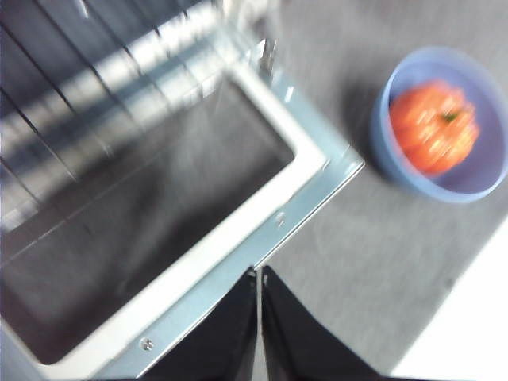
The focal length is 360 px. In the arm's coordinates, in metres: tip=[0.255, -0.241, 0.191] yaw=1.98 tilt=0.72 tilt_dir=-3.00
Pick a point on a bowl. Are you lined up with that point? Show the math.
Bowl: at (389, 151)
Where the gripper would land if it went straight down: (219, 288)
Offset right in the image ≈ 0.140 m
Offset up in the image ≈ 0.114 m
Image right, in the arm's axes = (cos(yaw), sin(yaw)) = (cos(1.98), sin(1.98)) = (-0.398, 0.917)
Image up, in the arm's axes = (-sin(yaw), cos(yaw)) = (-0.917, -0.398)
Move = offset right · image right + offset up · image up = 0.140 · (-0.398, 0.917) + 0.114 · (-0.917, -0.398) = (-0.160, 0.083) m
Target = tip + move = (0.255, -0.241) + (-0.160, 0.083) = (0.095, -0.158) m
Length of the move = √((-0.160)² + 0.083²) = 0.180 m
Lined up (within 0.02 m)? 0.180 ≥ 0.02, so no
